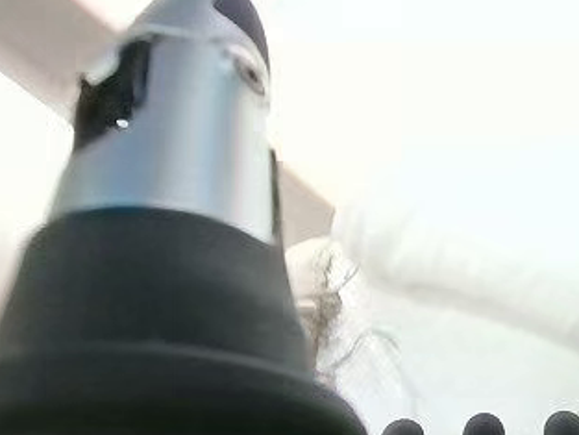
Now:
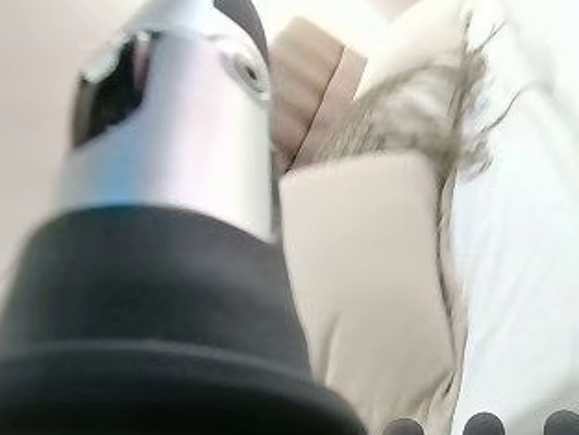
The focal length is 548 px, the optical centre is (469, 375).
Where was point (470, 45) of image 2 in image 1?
[333, 286]
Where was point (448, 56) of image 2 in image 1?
[313, 296]
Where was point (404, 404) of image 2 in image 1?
out of view
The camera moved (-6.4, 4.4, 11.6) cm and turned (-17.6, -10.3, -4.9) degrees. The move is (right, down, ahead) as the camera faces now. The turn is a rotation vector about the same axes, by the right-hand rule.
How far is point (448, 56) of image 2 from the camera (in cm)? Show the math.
Same point in image 1: (313, 296)
Lens distortion: small
With the camera's turn undone = (313, 296) rotated by (17.6, 10.3, 4.9) degrees = (421, 106)
Disparity in y = 106 - 56 = 50 px
Pixels from centre = 106 - 375 = -269 px
Depth = (focal length · move down - pixels from centre · move ahead) / disparity = (548 · 4.4 - (-269) · 11.6) / 50 = (2411.2 - (-3120.4)) / 50 = 5531.6 / 50 = 110.6 cm
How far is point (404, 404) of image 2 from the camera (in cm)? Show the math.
Same point in image 1: out of view, so can't triangulate
Estimated depth ≈ 68.6 cm
